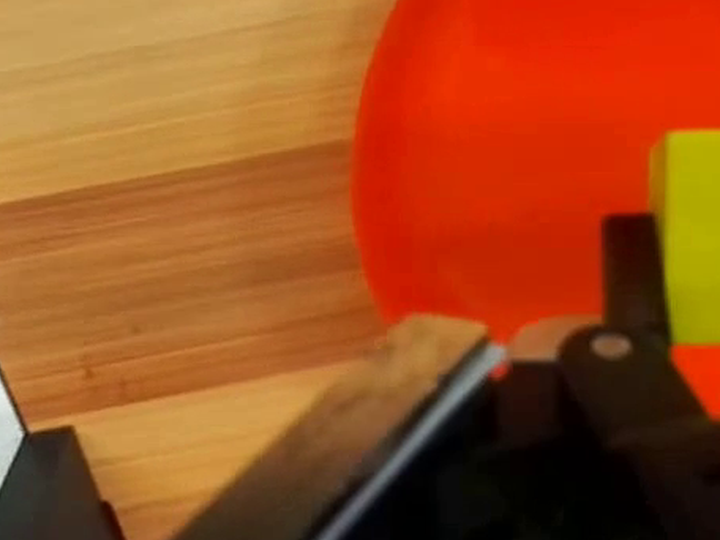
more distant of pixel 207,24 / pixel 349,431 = pixel 207,24
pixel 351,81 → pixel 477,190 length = 40 mm
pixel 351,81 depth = 277 mm
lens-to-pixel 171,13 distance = 273 mm
